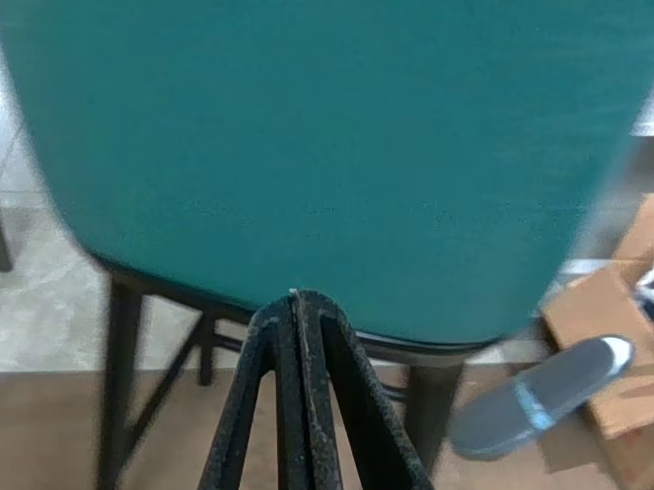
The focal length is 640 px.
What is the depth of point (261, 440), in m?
1.006
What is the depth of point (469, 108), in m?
0.273
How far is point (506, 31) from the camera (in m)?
0.243
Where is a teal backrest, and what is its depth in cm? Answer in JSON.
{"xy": [321, 137], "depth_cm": 30.5}
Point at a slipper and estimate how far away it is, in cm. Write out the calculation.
Location: (533, 397)
Edge pixels: (451, 447), (634, 347)
Size in pixels = sqrt((634 - 451)**2 + (447 - 347)**2) = 209 px
Real size ~ 29.7 cm
Distance from the camera = focal length * real size / size in pixels = 640 * 29.7 / 209 = 90.9 cm
